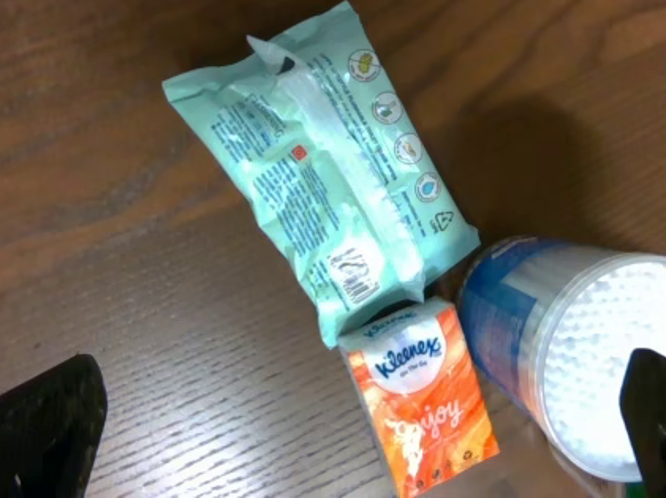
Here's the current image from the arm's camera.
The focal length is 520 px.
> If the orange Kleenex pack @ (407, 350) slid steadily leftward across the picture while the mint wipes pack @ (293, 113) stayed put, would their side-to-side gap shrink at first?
yes
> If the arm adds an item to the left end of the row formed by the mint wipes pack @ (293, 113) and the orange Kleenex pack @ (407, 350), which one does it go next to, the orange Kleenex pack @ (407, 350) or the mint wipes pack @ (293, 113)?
the mint wipes pack
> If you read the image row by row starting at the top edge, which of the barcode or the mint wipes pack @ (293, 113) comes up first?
the mint wipes pack
